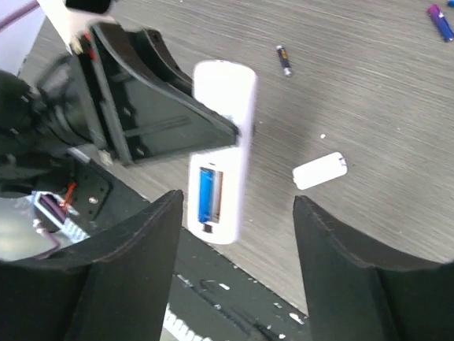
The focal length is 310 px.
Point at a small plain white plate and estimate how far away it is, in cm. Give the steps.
Pixel: (320, 172)
Edges: (294, 180), (345, 161)
Size in pixels = sqrt((345 - 294)^2 + (180 - 161)^2) = 54 px
Real size: about 6.2 cm
Distance = focal length * real size / size in pixels = 310 * 6.2 / 54 = 35.6 cm
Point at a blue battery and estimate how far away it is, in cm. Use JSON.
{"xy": [206, 196], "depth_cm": 23.5}
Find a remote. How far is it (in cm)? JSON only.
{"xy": [224, 109], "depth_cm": 20.9}
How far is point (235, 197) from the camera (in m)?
0.232
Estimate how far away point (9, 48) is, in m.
0.608
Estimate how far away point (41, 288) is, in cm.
4.9
